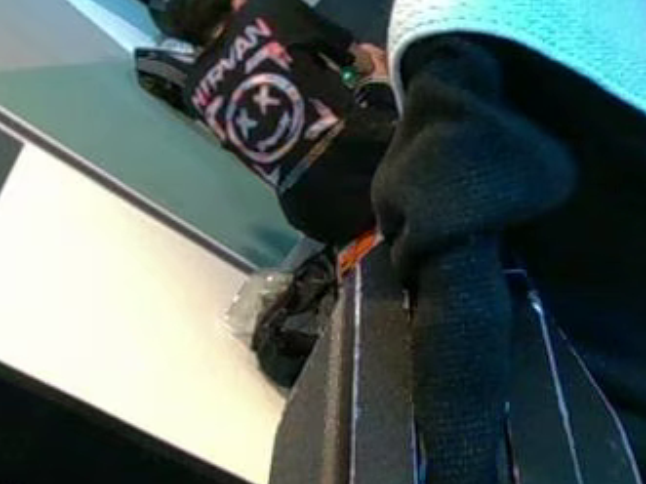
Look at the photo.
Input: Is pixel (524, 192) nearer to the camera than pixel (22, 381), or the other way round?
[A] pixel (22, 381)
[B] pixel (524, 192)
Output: B
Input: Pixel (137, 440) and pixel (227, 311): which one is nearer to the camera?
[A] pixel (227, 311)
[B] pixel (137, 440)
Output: B
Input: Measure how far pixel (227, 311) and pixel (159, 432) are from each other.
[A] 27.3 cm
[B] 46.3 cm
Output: B
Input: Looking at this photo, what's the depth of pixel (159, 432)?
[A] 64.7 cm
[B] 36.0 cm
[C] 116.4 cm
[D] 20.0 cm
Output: C
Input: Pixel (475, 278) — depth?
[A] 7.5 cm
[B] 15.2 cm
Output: A
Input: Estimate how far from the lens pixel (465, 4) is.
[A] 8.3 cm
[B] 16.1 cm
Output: A
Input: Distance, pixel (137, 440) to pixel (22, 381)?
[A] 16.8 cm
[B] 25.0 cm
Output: A
